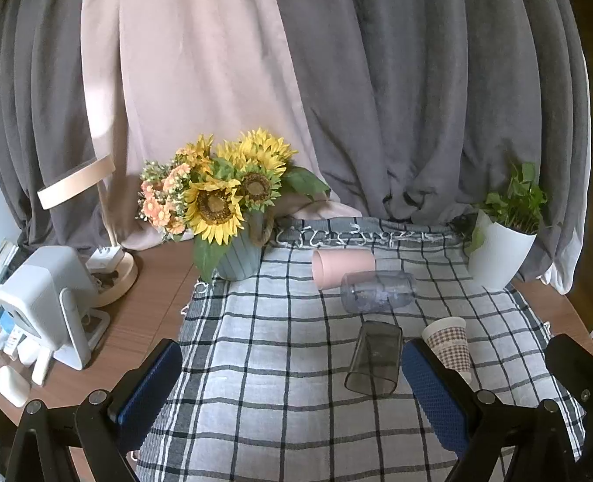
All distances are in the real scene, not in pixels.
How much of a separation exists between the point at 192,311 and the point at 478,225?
1.865ft

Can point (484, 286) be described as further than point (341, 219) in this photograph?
No

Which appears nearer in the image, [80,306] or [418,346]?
[418,346]

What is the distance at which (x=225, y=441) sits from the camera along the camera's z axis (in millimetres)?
254

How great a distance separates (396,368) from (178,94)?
0.61 metres

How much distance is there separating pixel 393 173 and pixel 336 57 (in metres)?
0.27

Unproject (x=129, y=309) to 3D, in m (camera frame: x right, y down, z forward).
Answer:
(-0.336, 0.130, 0.452)

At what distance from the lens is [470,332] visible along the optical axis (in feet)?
1.23

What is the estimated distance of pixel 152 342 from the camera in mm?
387

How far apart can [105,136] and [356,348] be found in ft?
2.23

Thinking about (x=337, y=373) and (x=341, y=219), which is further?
(x=341, y=219)

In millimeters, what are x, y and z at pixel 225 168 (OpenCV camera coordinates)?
(-100, -103, 362)

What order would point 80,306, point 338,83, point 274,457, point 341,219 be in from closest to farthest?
point 274,457
point 80,306
point 338,83
point 341,219

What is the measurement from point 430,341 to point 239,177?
1.151ft

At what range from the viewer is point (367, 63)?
1.345ft

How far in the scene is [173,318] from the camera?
437mm

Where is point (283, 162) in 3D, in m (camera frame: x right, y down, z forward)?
(-0.021, -0.135, 0.447)

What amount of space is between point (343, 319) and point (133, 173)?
606 millimetres

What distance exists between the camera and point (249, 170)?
1.216 feet

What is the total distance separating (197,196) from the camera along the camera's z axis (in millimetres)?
344

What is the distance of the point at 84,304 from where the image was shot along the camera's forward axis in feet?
1.14

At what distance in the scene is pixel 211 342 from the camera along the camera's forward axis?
0.39 meters

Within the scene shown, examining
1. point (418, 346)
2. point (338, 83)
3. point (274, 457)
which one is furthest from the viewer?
point (338, 83)
